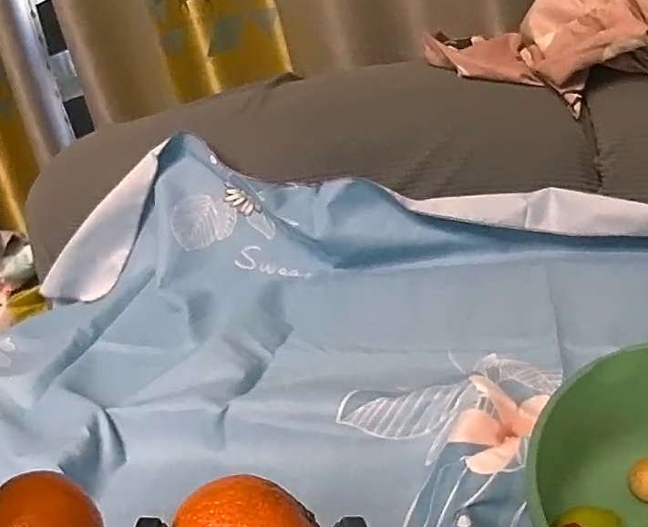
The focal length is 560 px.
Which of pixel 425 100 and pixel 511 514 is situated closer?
pixel 511 514

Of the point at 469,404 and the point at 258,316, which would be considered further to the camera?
the point at 258,316

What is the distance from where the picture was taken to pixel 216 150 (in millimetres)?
655

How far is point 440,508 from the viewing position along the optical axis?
28.2 centimetres

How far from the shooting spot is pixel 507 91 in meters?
0.601

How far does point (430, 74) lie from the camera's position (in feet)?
2.148

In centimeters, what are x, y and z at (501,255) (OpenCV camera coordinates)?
(19.1, -1.4, 58.7)

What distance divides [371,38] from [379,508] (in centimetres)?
89.0

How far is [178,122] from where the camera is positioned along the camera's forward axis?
0.724 m

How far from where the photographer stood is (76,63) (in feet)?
3.297

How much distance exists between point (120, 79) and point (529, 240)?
2.796ft

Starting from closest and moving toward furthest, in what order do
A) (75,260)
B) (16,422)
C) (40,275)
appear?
(16,422), (75,260), (40,275)

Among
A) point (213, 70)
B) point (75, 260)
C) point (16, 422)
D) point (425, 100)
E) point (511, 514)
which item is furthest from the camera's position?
point (213, 70)

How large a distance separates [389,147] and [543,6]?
0.265m

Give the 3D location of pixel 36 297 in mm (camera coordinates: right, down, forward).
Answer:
(-450, 39, 801)

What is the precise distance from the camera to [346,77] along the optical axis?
701mm

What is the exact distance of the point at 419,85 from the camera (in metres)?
0.644

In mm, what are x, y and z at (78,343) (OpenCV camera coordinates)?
(-262, 79, 558)

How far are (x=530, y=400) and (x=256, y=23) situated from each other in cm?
91.9

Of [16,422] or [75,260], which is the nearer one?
[16,422]

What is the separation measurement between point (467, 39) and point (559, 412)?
0.594 m

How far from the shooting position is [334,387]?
1.308 ft

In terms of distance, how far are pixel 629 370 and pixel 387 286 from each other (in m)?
0.312
